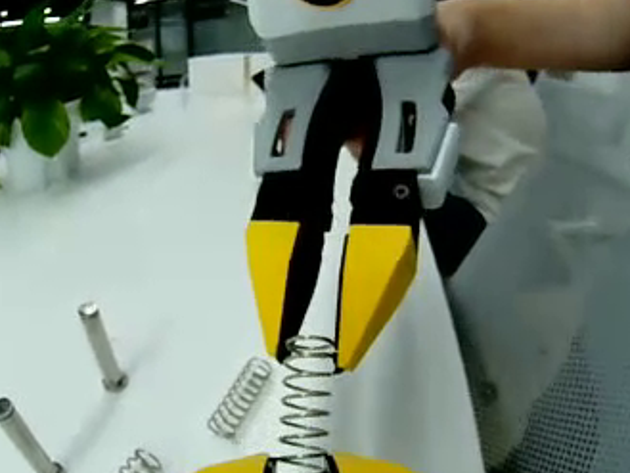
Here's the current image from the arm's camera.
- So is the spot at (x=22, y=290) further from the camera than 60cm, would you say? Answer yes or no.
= No
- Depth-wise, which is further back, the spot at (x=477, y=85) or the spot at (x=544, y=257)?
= spot at (x=477, y=85)
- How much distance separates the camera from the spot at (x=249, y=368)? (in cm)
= 22.7
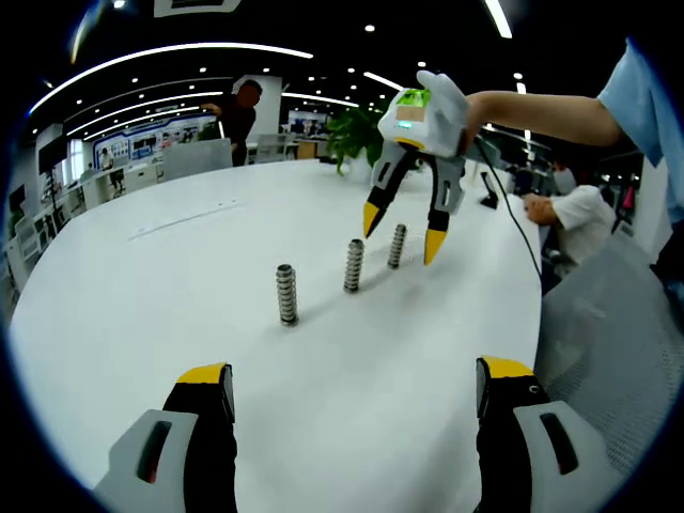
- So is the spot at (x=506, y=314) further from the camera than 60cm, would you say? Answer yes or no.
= No
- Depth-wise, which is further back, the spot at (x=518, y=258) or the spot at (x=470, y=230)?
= spot at (x=470, y=230)
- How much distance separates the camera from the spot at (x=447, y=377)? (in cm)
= 15.9
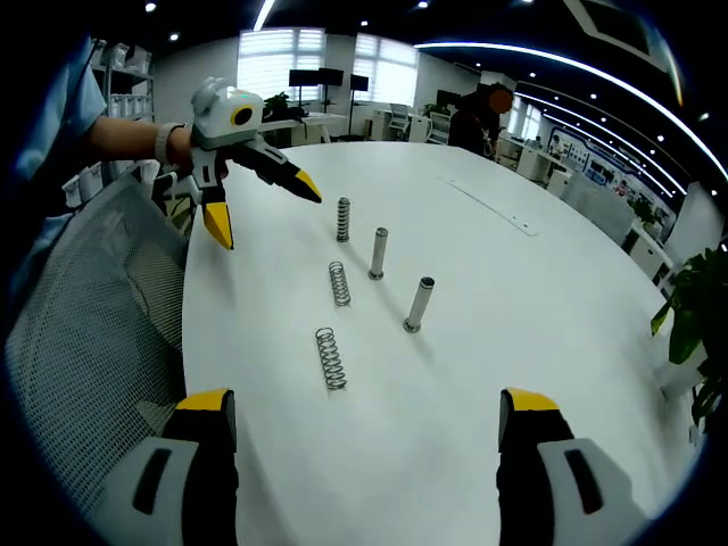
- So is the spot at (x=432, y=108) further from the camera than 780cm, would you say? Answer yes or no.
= No
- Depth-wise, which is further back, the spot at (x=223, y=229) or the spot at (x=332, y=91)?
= spot at (x=332, y=91)
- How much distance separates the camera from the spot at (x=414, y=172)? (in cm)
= 58.5
